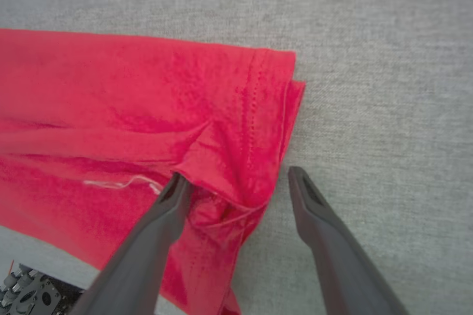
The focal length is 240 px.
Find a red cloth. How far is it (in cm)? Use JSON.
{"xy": [69, 115], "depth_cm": 13.2}
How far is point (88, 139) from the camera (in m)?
0.126
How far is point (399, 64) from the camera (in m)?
0.095
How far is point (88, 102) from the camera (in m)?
0.129
